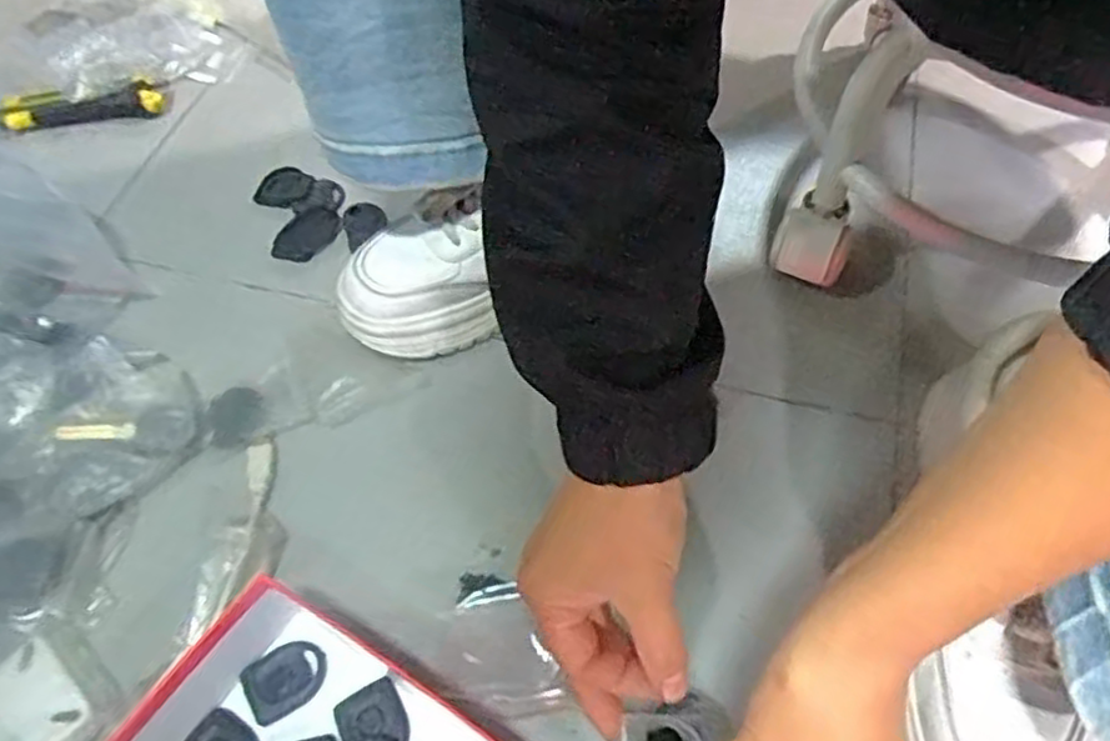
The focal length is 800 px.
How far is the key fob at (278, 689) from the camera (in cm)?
41.2
